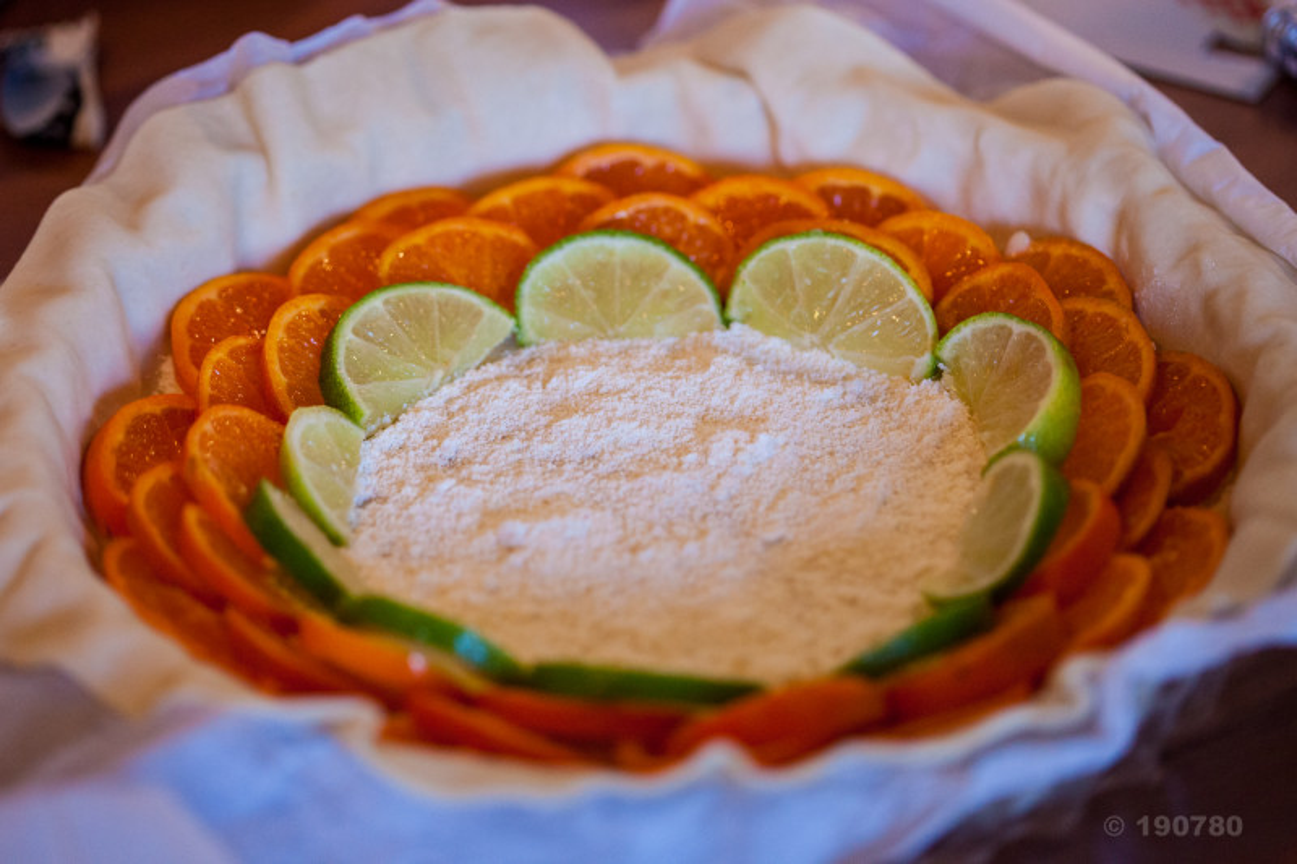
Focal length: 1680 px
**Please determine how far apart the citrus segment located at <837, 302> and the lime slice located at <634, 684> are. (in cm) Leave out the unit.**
13.3

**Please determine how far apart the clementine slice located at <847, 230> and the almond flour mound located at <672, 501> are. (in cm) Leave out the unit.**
9.6

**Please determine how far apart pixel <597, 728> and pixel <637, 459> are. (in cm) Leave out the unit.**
8.3

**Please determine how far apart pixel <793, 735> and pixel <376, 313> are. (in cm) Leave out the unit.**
15.6

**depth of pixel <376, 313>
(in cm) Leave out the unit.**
40.9

